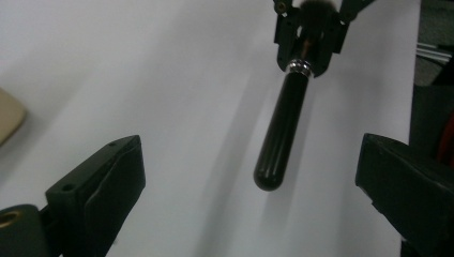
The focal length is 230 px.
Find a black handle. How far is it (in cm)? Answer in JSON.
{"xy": [274, 153], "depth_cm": 13.0}
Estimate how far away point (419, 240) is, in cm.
6.7
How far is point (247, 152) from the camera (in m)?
0.19
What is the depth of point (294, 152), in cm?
18.8
